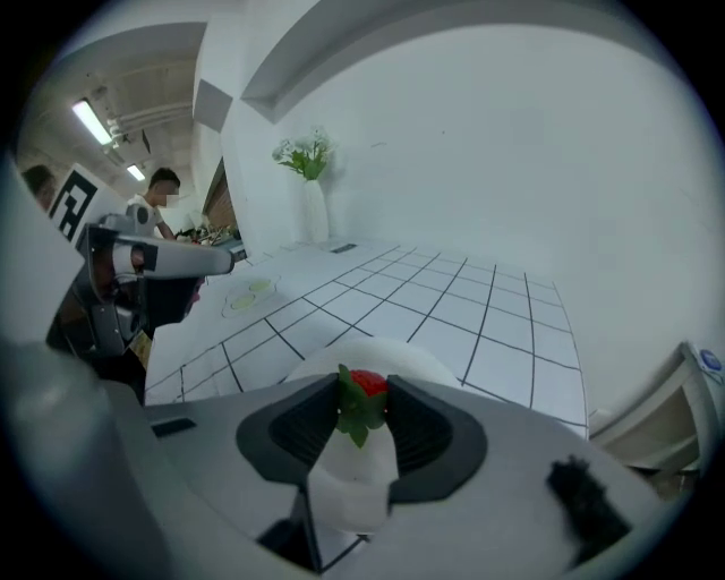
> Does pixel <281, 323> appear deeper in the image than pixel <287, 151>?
No.
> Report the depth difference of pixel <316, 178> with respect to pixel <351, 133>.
0.084 metres.
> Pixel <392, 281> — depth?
0.293 metres.
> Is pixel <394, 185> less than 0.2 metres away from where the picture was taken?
No.
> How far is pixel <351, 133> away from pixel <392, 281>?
0.461 metres.
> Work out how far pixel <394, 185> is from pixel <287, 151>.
0.326 metres.
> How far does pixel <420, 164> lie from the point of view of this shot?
0.339 metres.
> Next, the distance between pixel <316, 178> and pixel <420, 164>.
0.322 metres.
